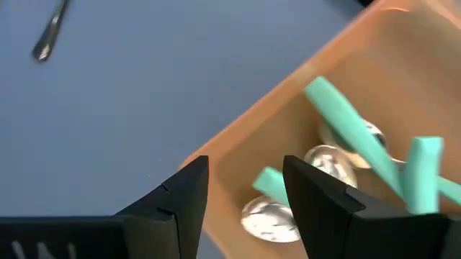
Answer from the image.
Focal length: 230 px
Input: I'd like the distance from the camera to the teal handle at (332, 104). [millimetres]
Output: 171
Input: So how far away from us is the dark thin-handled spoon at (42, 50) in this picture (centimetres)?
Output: 23
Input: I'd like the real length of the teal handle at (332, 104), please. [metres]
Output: 0.10
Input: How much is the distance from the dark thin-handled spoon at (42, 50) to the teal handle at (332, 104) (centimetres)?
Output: 28
